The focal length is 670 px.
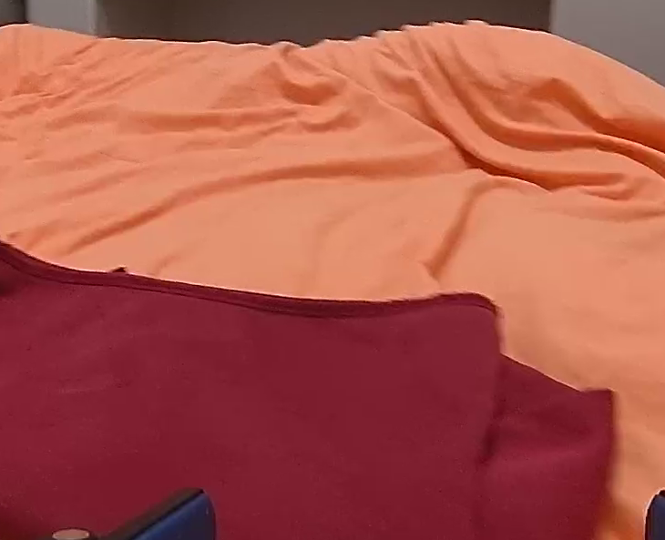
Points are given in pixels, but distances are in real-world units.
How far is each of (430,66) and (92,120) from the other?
54.4 cm

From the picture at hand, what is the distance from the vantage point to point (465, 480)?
0.25 metres

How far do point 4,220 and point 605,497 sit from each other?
59.9 cm

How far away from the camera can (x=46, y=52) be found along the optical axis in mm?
1318

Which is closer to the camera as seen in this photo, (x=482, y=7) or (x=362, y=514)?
(x=362, y=514)

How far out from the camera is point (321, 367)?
35.0 cm

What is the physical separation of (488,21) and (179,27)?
0.98 meters

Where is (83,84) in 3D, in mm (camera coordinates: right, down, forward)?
(-484, -358, 1207)

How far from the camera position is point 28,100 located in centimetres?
119.2

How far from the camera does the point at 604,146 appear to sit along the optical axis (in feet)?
2.36

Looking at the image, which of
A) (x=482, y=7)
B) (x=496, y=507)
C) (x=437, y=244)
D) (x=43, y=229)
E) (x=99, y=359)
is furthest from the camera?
(x=482, y=7)

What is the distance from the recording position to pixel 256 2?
1949 millimetres

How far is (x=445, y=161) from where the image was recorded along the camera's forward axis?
790 mm

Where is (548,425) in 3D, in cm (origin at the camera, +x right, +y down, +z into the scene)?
(9.6, 6.9, 28.6)

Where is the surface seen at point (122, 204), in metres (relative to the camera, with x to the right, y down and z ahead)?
(-0.210, -0.067, 0.654)

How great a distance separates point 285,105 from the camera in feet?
3.02

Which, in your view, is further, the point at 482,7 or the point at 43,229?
the point at 482,7

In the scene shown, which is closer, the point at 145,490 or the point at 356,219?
the point at 145,490

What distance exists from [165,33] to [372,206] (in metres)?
1.75

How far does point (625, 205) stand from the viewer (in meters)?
0.60

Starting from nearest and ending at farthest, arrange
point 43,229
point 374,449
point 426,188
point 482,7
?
point 374,449, point 43,229, point 426,188, point 482,7

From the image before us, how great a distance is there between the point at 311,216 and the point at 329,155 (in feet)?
0.58

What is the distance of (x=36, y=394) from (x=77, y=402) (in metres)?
0.03
